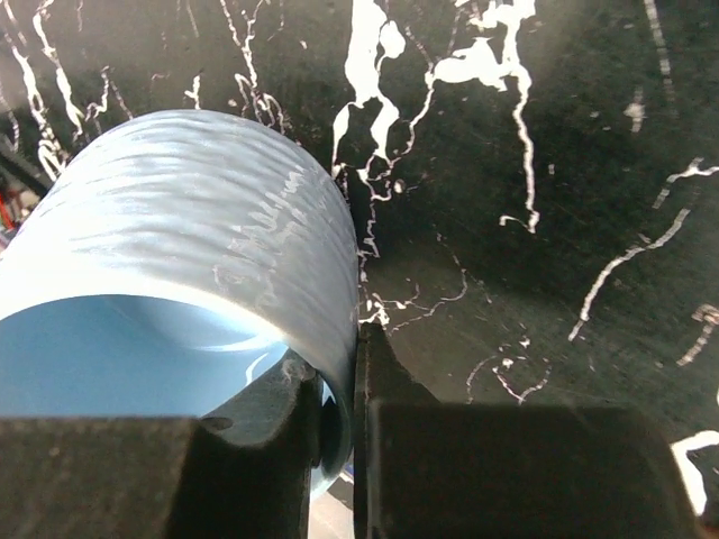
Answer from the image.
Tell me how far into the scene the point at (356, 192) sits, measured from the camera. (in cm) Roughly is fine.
17 cm, roughly.

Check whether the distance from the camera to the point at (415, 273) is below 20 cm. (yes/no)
yes

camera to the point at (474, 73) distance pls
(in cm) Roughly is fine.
Depth: 12 cm.

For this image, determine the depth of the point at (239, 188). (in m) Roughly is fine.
Around 0.11 m.

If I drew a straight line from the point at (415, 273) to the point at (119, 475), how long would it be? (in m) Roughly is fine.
About 0.15 m, straight-line.

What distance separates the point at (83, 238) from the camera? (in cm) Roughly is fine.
Its depth is about 9 cm.

